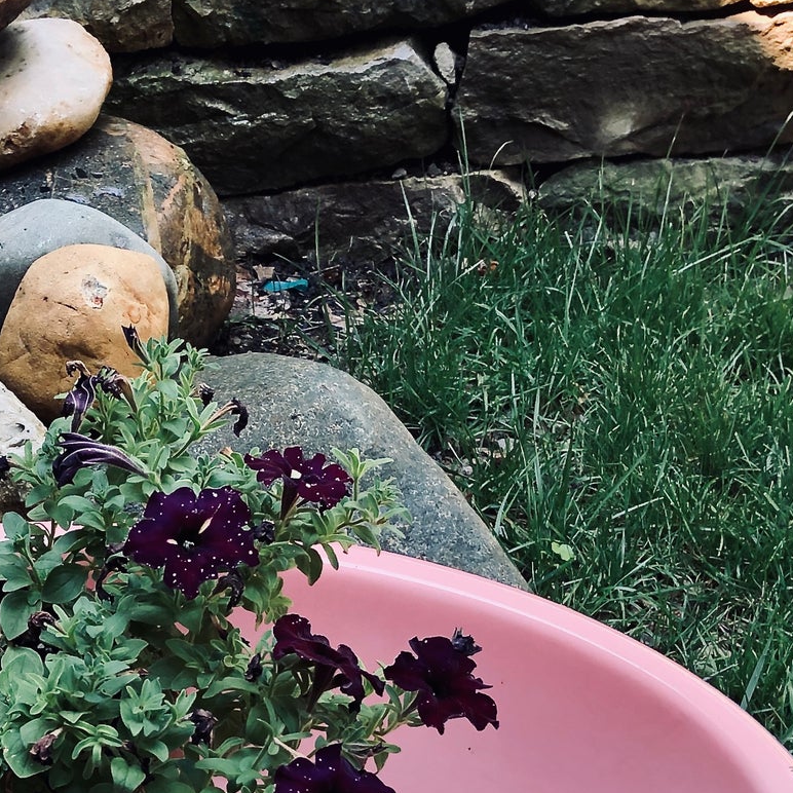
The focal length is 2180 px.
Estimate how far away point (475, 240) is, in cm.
186.6
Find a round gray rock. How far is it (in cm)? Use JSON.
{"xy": [375, 435], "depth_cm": 148.6}
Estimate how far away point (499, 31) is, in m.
1.915
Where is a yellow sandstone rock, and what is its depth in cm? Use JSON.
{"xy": [78, 321], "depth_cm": 145.2}
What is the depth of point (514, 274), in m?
1.798
